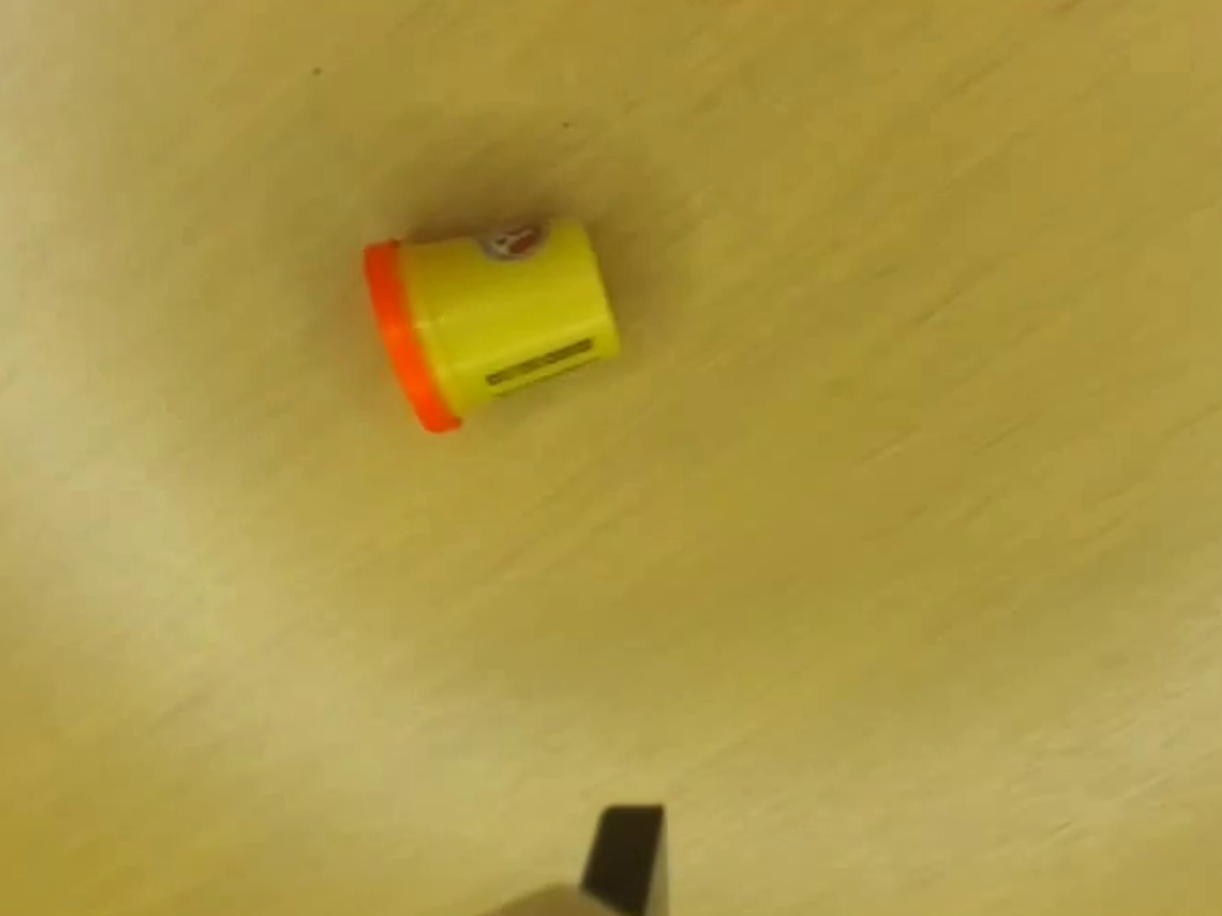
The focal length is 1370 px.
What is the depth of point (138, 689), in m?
0.451
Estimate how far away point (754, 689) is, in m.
0.459
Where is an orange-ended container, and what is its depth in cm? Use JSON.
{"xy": [495, 316], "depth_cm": 34.3}
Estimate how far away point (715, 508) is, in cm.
42.3
